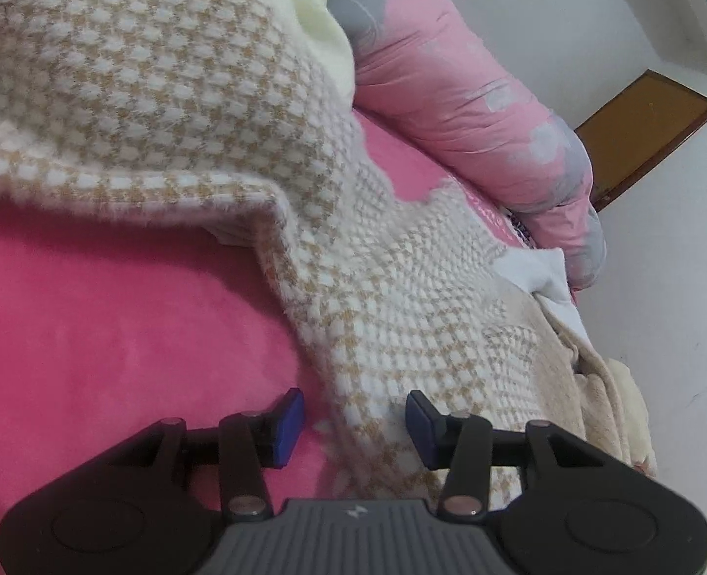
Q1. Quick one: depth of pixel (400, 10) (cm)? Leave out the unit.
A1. 39.5

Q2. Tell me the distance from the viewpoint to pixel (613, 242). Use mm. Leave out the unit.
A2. 1828

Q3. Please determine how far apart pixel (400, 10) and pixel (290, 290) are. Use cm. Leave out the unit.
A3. 44.4

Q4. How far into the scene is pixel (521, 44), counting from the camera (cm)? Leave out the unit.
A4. 214.5

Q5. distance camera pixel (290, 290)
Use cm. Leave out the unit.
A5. 17.9

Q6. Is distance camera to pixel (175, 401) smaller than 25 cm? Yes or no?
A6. yes

